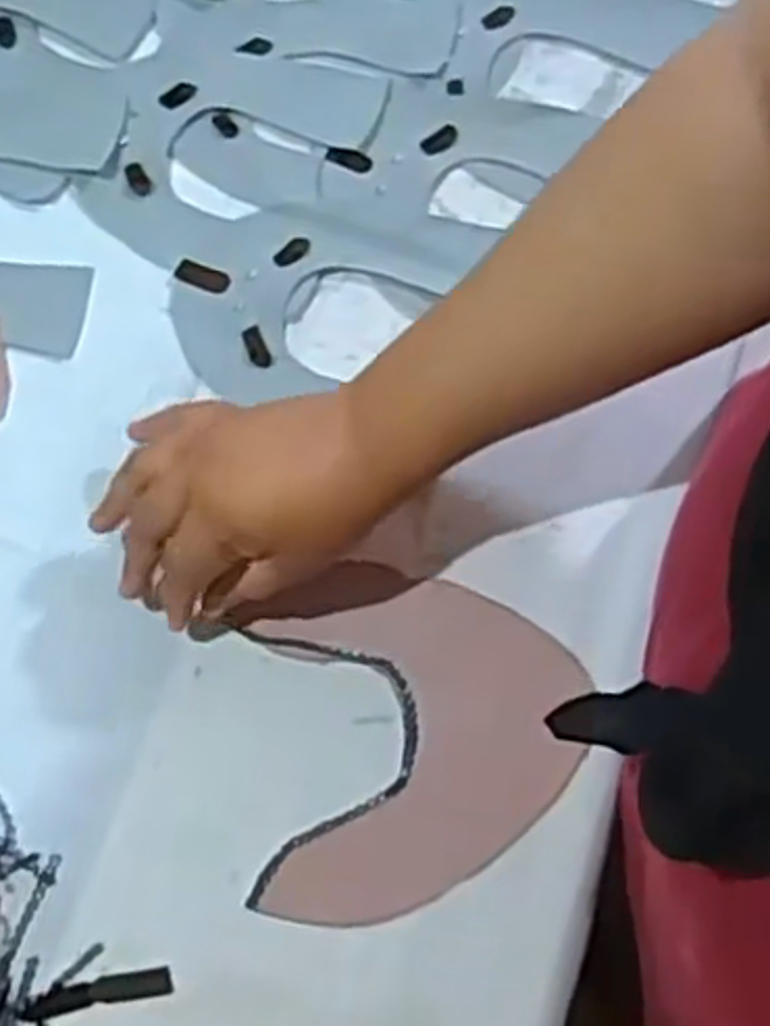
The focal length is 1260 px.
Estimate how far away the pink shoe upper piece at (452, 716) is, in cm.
59.4
